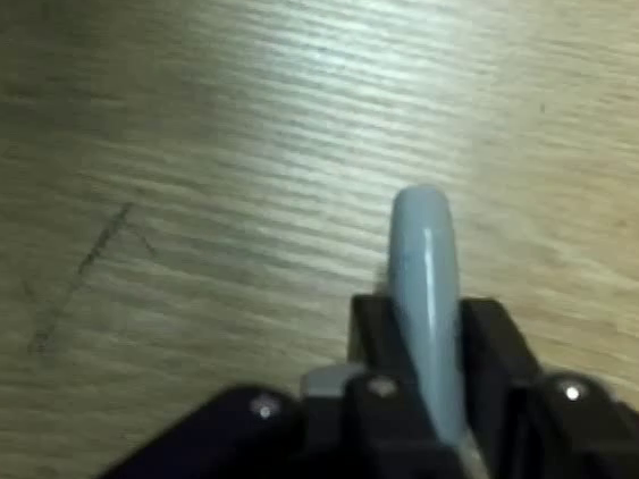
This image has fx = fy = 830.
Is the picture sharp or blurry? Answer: Somewhat blurry
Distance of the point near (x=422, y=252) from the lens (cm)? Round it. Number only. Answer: 17
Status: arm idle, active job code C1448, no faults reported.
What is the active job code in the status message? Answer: C1448
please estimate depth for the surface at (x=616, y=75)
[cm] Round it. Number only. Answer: 22
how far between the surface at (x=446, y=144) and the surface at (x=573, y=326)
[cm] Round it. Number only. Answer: 5
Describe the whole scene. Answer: A black gripper reaches in from the bottom of the picture over a surface with a wood-grain look. A smooth, light grey-blue object with a rounded end sits between its jaws. There are some dark scuff marks on the surface to the left.
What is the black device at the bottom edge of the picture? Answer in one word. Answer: Gripper
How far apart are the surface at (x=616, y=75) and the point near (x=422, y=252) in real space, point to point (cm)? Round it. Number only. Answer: 8
